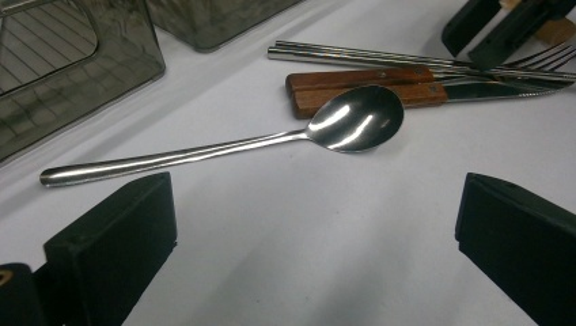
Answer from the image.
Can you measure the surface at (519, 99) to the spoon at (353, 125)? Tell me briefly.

Looks like 12.9 cm.

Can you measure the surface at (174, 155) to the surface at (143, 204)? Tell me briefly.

Looks like 8.9 cm.

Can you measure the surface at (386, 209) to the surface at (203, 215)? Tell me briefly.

Looks like 8.8 cm.

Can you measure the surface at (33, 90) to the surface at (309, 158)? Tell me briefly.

Looks like 13.9 cm.

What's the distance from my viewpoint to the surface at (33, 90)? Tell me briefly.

Somewhere near 14.0 cm.

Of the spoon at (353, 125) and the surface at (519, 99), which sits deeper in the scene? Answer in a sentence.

The surface at (519, 99), it's more distant.

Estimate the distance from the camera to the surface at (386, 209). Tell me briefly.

Looks like 14.4 cm.

